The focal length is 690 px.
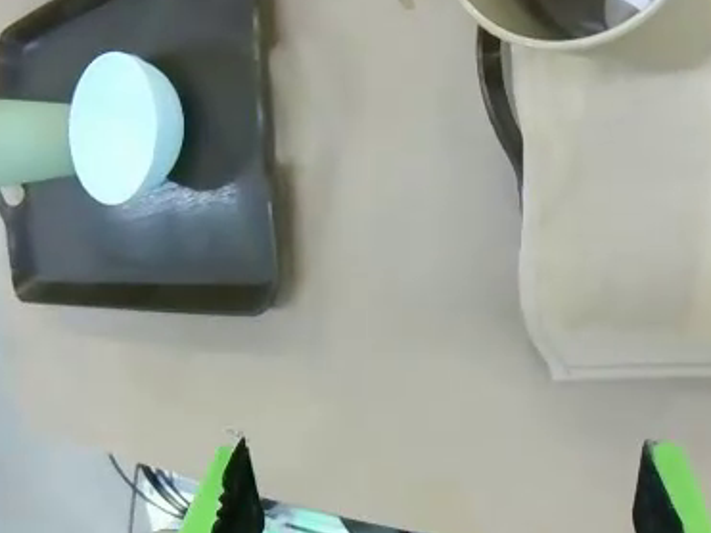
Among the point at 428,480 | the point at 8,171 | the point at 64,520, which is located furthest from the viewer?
the point at 64,520

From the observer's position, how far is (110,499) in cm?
227.2

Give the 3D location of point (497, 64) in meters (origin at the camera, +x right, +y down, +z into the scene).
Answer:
(0.072, -0.105, 0.346)

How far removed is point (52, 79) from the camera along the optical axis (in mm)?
636

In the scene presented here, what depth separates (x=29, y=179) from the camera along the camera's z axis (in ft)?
1.854

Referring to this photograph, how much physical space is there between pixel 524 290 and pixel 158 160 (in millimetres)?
272

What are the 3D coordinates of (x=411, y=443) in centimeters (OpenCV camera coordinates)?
(3.6, 11.9, 45.5)

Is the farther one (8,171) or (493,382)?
(8,171)

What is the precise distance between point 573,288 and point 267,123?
239 mm

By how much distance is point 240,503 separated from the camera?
0.128 meters

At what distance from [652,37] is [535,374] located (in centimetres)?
23.4

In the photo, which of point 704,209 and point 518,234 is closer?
point 704,209

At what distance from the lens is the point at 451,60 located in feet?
1.301

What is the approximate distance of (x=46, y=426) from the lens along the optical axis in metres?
0.749

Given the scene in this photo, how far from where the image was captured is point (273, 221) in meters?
0.462

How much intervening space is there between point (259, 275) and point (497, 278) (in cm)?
18.3

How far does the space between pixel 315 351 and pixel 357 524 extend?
0.267 m

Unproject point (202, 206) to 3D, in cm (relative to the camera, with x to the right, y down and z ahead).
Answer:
(-11.8, -4.6, 52.7)

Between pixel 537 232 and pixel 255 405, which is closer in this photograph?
pixel 537 232

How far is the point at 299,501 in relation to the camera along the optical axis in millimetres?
525

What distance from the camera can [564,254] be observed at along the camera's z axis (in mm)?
352

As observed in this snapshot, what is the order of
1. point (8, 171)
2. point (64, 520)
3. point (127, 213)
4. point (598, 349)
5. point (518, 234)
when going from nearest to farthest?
point (598, 349) < point (518, 234) < point (8, 171) < point (127, 213) < point (64, 520)

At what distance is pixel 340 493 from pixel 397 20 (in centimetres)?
33.4
